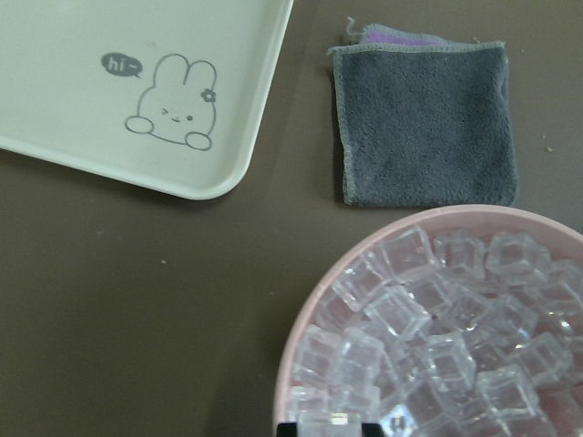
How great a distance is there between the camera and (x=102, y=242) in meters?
0.282

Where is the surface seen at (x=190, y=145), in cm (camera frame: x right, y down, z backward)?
(-7.1, -5.0, -29.4)

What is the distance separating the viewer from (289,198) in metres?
0.298

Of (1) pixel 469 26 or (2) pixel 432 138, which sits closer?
(2) pixel 432 138

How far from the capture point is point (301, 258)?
29.3 centimetres

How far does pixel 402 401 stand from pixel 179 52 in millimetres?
271

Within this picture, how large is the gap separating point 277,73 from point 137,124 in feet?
0.348

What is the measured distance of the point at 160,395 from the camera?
0.900ft

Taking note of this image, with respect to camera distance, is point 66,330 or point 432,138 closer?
point 66,330

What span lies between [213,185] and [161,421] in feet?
0.519

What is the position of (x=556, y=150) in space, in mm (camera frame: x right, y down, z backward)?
(200, -51, -320)

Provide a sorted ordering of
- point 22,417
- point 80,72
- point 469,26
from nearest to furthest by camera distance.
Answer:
point 22,417 → point 80,72 → point 469,26

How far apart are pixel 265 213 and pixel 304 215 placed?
0.028 metres

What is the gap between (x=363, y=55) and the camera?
0.301 m

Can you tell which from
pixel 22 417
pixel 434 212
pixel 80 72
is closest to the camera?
pixel 434 212

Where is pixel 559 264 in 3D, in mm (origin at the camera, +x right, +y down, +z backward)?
(141, 25, -222)

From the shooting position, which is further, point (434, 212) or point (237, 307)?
point (237, 307)

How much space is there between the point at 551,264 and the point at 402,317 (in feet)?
0.278

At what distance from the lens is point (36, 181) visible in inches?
11.15

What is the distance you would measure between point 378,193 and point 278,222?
0.238 ft

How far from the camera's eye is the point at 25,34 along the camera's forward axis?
29.4 cm

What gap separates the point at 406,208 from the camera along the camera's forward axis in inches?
11.90

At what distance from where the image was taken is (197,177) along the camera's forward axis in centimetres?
29.2
